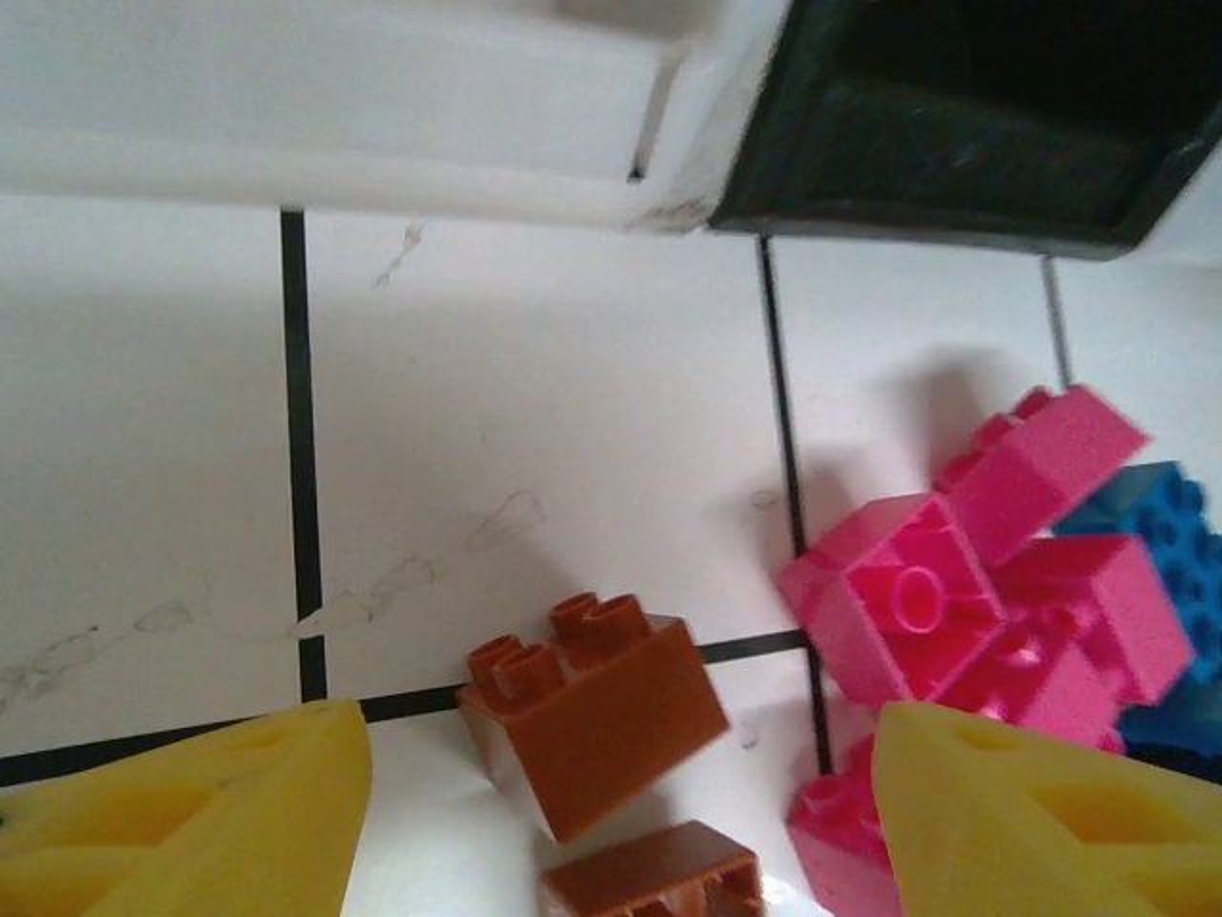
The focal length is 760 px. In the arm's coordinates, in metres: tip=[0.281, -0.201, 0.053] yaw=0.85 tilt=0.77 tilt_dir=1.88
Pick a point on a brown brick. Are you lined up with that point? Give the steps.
Brown brick: at (592, 723)
Spot straight below the gripper: (570, 721)
Offset right in the image ≈ 0.003 m
Offset up in the image ≈ -0.001 m
Image right, in the arm's axes = (cos(yaw), sin(yaw)) = (cos(0.85), sin(0.85)) = (0.660, 0.751)
Image up, in the arm's axes = (-sin(yaw), cos(yaw)) = (-0.751, 0.660)
Move = offset right × image right + offset up × image up = 0.003 × (0.660, 0.751) + (-0.001) × (-0.751, 0.660) = (0.003, 0.002) m
Goal = tip + move = (0.281, -0.201) + (0.003, 0.002) = (0.284, -0.199) m
Distance to move = √(0.003² + 0.002²) = 0.004 m
Lined up (within 0.02 m)? 0.004 < 0.02, so yes
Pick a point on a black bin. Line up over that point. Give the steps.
Black bin: at (955, 134)
Spot straight below the gripper: (570, 721)
Offset right in the image ≈ 0.068 m
Offset up in the image ≈ 0.100 m
Image right, in the arm's axes = (cos(yaw), sin(yaw)) = (cos(0.85), sin(0.85)) = (0.660, 0.751)
Image up, in the arm's axes = (-sin(yaw), cos(yaw)) = (-0.751, 0.660)
Move = offset right × image right + offset up × image up = 0.068 × (0.660, 0.751) + 0.100 × (-0.751, 0.660) = (-0.030, 0.117) m
Goal = tip + move = (0.281, -0.201) + (-0.030, 0.117) = (0.251, -0.084) m
Distance to move = √((-0.030)² + 0.117²) = 0.121 m
Lined up to begin with (within 0.02 m)? 0.121 ≥ 0.02, so no
